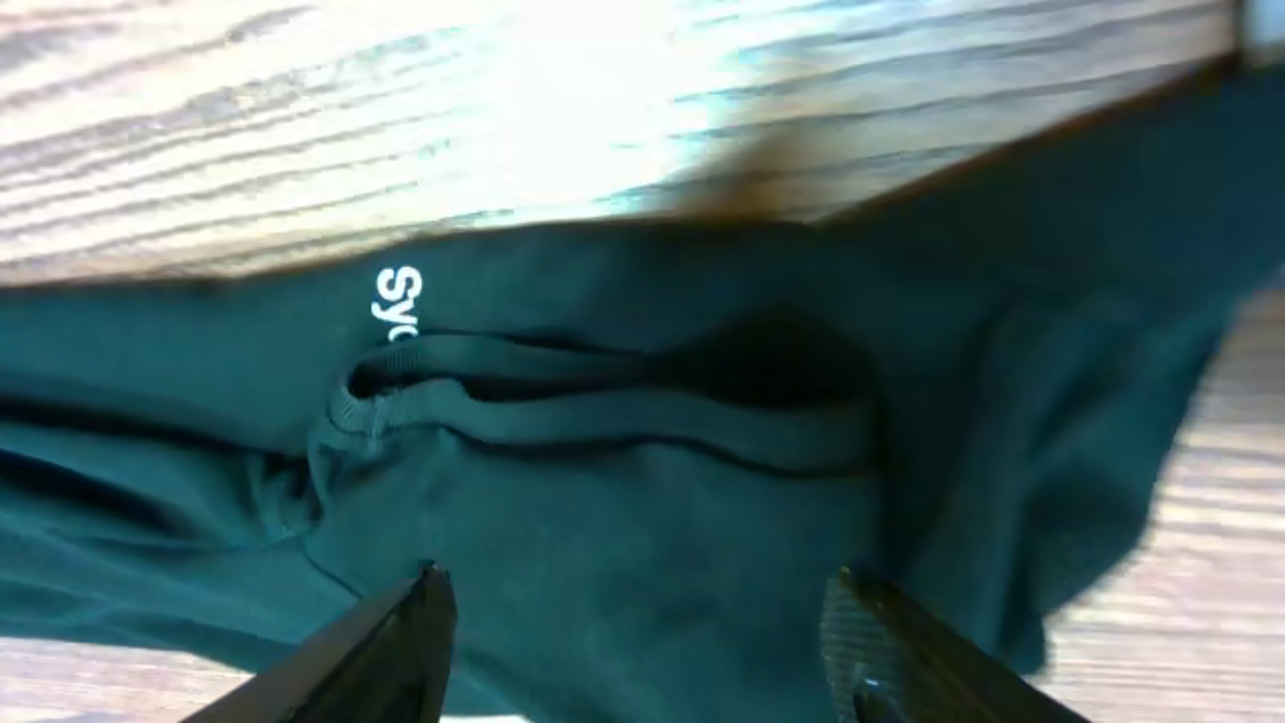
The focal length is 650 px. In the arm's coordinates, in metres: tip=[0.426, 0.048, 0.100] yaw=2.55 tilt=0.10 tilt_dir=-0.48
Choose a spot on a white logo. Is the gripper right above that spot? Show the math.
White logo: pixel (398, 284)
Going straight down, the gripper lands at: (673, 348)
Error right in the picture ≈ -0.077 m
Error up in the picture ≈ 0.014 m
Picture right, in the arm's axes = (cos(yaw), sin(yaw)) = (cos(2.55), sin(2.55)) = (-0.830, 0.558)
Picture up, in the arm's axes = (-sin(yaw), cos(yaw)) = (-0.558, -0.830)
Move = error right × picture right + error up × picture up = -0.077 × (-0.830, 0.558) + 0.014 × (-0.558, -0.830) = (0.056, -0.055) m
New position = tip + move = (0.426, 0.048) + (0.056, -0.055) = (0.482, -0.007) m
Length of the move = √(0.056² + (-0.055)²) = 0.078 m
Lined up (within 0.02 m)? 0.078 ≥ 0.02, so no
